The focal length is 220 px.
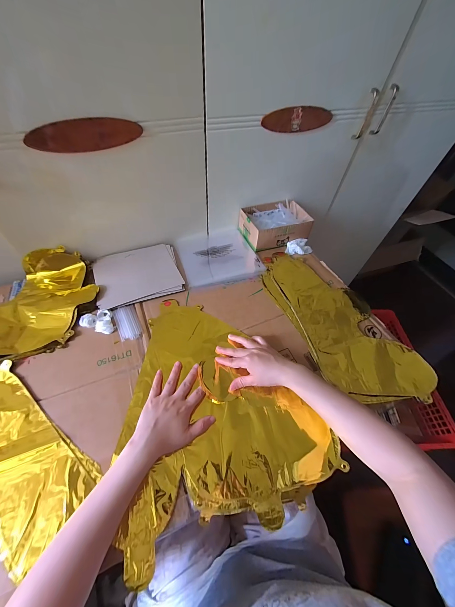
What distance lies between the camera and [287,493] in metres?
0.350

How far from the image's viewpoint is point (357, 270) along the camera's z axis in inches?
53.20

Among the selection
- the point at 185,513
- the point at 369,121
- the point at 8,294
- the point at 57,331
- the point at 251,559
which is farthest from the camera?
the point at 369,121

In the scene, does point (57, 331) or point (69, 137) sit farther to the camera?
point (57, 331)

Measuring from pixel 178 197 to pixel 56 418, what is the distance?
1.882 ft

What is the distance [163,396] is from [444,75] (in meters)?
1.452

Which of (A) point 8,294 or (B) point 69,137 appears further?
(A) point 8,294

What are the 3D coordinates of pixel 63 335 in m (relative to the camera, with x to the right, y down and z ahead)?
(-0.335, 0.065, 0.458)

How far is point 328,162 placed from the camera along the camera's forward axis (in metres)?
0.711

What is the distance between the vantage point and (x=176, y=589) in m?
0.362

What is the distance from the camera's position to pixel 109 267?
0.576 m

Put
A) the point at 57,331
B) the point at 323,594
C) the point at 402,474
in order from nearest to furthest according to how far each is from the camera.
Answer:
the point at 323,594 < the point at 402,474 < the point at 57,331

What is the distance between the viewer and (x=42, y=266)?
0.552 m

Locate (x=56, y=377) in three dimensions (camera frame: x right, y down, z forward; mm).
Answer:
(-320, 139, 418)

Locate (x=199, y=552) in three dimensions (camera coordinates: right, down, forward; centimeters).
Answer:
(-4.9, 42.8, 38.4)

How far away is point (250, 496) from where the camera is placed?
343 mm

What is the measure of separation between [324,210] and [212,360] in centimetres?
70.9

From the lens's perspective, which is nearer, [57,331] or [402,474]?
[402,474]

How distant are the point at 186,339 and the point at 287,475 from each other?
296mm

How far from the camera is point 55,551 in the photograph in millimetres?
251

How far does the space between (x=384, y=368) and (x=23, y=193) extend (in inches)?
32.03

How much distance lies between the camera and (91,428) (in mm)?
373

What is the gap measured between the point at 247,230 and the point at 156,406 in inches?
20.27
